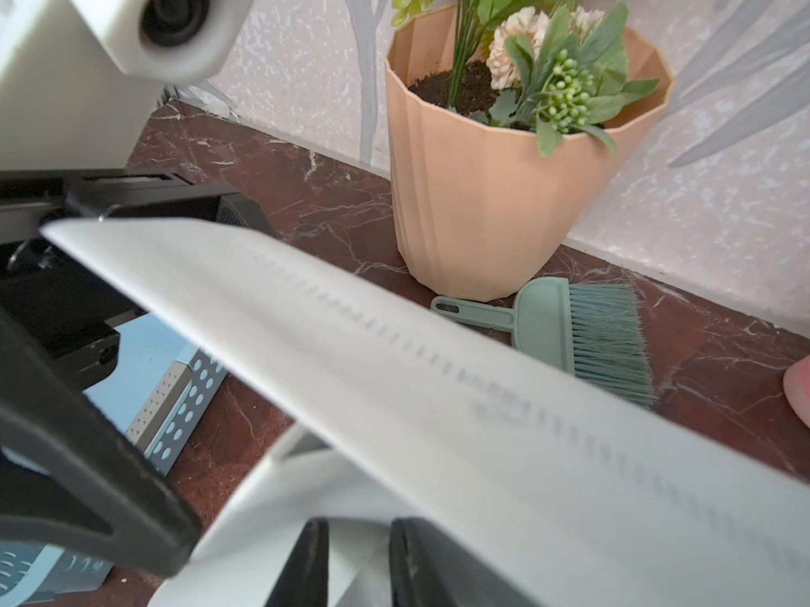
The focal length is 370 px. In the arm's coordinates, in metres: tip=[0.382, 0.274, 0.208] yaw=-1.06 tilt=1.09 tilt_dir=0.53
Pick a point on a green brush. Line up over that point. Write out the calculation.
Green brush: pixel (602, 341)
Spot straight below the gripper: (368, 583)
Offset right in the picture ≈ 0.218 m
Offset up in the picture ≈ 0.176 m
Picture right, in the arm's axes = (cos(yaw), sin(yaw)) = (cos(-1.06), sin(-1.06)) = (0.489, -0.872)
Picture up, in the arm's axes = (-sin(yaw), cos(yaw)) = (0.872, 0.489)
Move = offset right × picture right + offset up × picture up = 0.218 × (0.489, -0.872) + 0.176 × (0.872, 0.489) = (0.260, -0.104) m
Target = tip + move = (0.382, 0.274) + (0.260, -0.104) = (0.642, 0.170) m
Distance to move = √(0.260² + (-0.104)²) = 0.280 m
Lined up already (within 0.02 m)? 0.280 ≥ 0.02, so no
